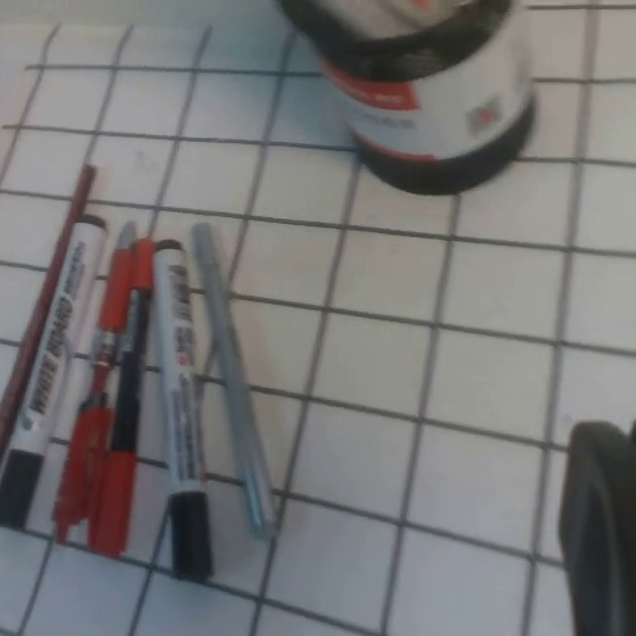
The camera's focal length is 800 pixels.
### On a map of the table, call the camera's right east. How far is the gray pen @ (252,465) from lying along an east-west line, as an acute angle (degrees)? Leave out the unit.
75

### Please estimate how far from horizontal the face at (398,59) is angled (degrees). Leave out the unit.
83

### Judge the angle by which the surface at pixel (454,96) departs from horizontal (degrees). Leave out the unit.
88

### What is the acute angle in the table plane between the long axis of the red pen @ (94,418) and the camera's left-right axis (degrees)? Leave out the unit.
84

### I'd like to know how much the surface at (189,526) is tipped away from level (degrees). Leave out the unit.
13

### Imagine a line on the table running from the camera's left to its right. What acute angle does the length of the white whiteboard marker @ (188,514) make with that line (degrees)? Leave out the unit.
81

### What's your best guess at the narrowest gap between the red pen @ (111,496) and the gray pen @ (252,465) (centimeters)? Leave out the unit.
2

